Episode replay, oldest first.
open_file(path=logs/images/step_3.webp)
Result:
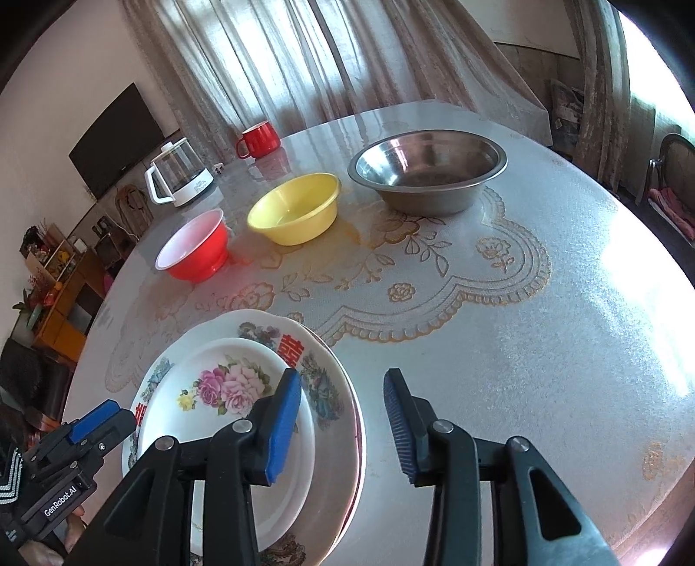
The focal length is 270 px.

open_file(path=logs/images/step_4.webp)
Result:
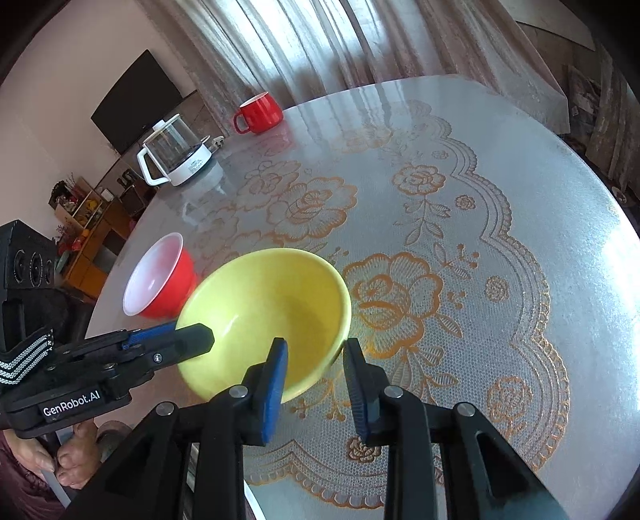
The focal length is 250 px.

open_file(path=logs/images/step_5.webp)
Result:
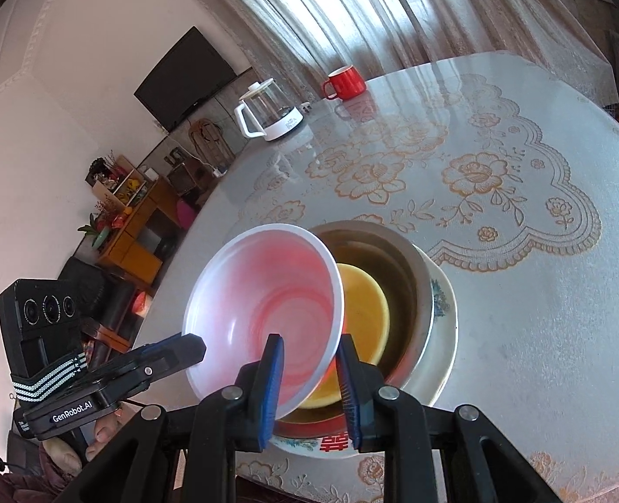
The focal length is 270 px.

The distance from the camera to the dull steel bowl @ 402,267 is 0.179 m.
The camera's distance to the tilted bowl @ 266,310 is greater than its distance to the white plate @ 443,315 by 0.035 m.
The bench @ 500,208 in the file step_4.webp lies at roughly 0.174 m from the camera.
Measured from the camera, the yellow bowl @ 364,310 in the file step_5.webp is 0.170 m away.
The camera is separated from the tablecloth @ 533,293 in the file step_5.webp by 0.164 m.
